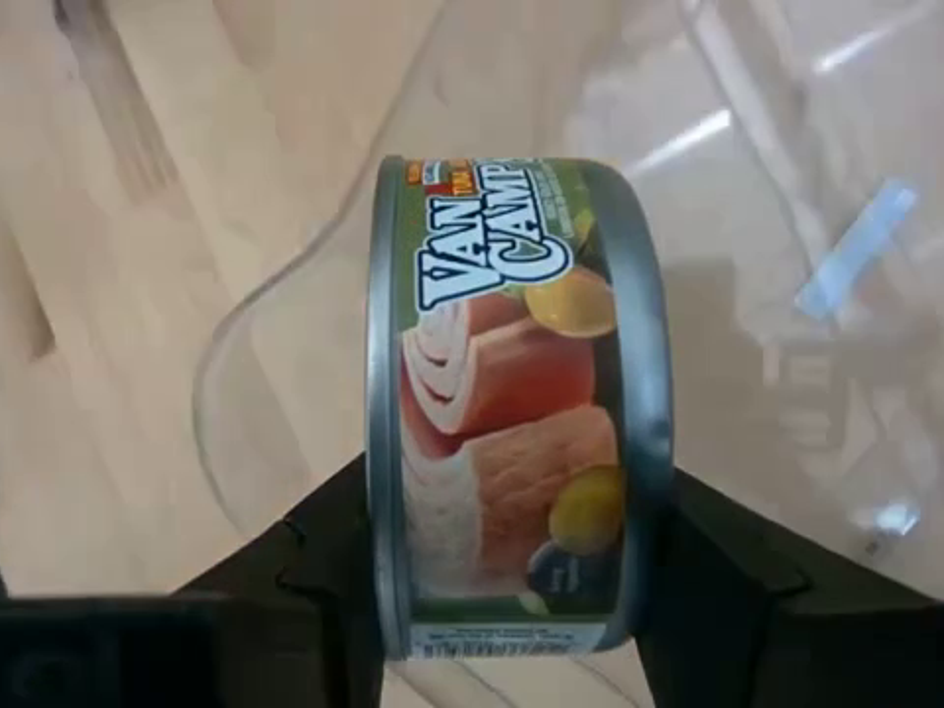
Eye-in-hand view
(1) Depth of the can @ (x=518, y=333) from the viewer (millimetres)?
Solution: 84
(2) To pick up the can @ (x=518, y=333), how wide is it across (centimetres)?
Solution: 4.0
